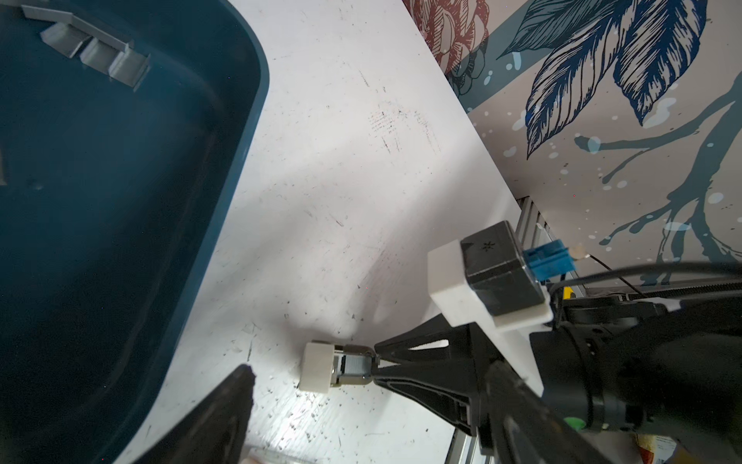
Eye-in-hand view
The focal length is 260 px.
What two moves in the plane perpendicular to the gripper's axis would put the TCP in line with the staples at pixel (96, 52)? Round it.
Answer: left: 0.17 metres; up: 0.11 metres
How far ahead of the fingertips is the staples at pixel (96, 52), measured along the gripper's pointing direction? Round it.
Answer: around 0.13 metres
